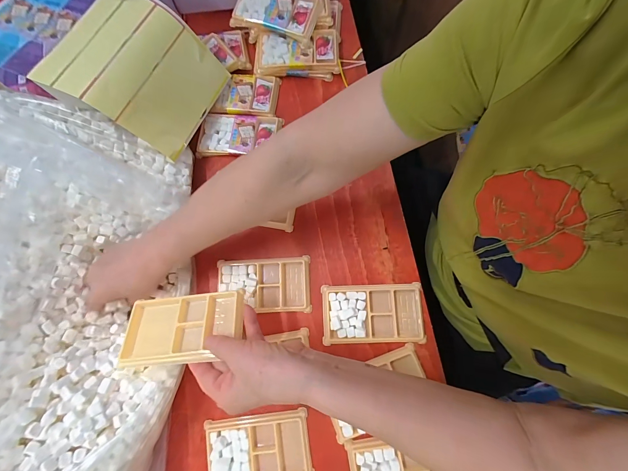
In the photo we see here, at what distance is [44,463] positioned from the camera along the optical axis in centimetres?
27.4

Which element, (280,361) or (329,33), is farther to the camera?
(329,33)

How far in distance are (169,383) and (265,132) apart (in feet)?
1.25

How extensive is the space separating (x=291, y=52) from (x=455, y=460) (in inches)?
21.99

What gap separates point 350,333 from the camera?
38.3cm

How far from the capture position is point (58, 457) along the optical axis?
282mm

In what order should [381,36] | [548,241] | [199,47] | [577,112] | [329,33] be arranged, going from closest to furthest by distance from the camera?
[577,112]
[548,241]
[199,47]
[329,33]
[381,36]

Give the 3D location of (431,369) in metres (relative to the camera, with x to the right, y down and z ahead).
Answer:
(0.157, 0.178, 0.374)

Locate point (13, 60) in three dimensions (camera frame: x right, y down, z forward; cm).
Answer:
(-37.5, -21.9, 35.1)

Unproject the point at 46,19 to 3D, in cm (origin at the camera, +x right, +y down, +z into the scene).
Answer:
(-36.1, -29.2, 38.0)

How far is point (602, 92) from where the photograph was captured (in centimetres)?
16.0

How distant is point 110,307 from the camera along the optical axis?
0.38 m

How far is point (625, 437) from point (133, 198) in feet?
1.84

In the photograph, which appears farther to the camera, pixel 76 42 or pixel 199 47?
pixel 199 47

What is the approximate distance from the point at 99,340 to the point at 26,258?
141mm

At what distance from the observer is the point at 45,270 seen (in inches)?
14.82

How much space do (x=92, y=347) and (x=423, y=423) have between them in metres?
0.40

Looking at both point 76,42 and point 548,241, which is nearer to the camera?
point 548,241

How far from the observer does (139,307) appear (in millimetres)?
345

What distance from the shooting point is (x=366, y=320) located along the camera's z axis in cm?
38.6

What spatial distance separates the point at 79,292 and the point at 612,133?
571 millimetres

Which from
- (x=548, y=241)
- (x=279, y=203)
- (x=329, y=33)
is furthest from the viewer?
(x=329, y=33)

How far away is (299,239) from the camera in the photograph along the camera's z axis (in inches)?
16.89
